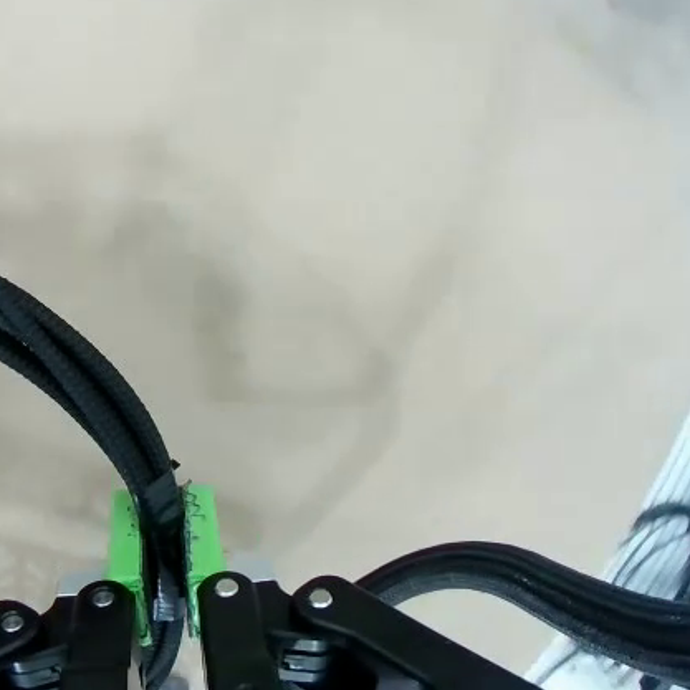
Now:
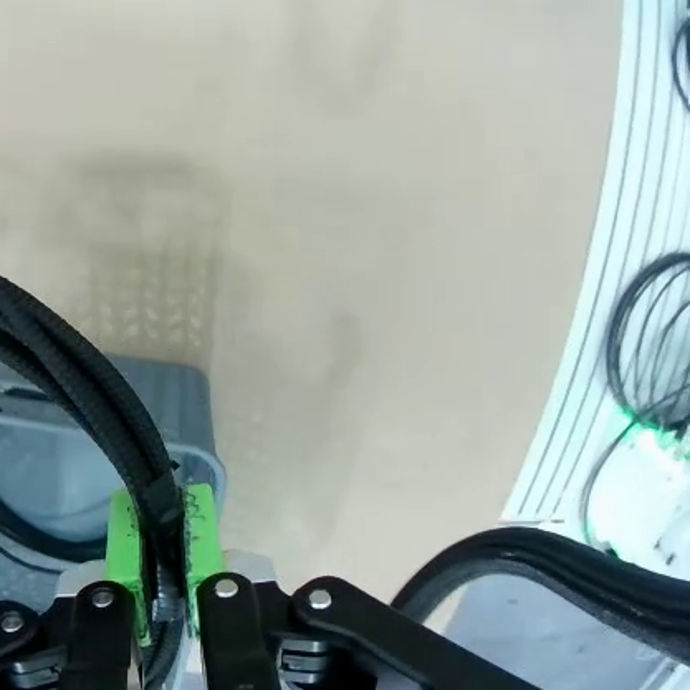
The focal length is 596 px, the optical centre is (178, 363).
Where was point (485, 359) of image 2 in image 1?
hidden
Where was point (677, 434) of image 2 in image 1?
[617, 662]
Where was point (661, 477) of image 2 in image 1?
out of view
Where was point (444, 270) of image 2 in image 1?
[459, 609]
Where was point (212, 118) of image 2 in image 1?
[258, 456]
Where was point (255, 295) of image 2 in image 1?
hidden
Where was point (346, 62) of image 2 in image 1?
[434, 407]
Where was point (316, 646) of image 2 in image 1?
on the gripper
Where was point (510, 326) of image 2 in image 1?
[504, 648]
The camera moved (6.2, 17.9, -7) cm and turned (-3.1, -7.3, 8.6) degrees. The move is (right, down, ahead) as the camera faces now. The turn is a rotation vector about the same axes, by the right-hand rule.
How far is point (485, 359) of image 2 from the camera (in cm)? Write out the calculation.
Same point in image 1: hidden, so can't triangulate
Depth by eye ≈ 42.1 cm
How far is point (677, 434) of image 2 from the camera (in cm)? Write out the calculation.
Same point in image 1: (617, 662)
Lens distortion: too large to triangulate
Depth by eye ≈ 57.2 cm
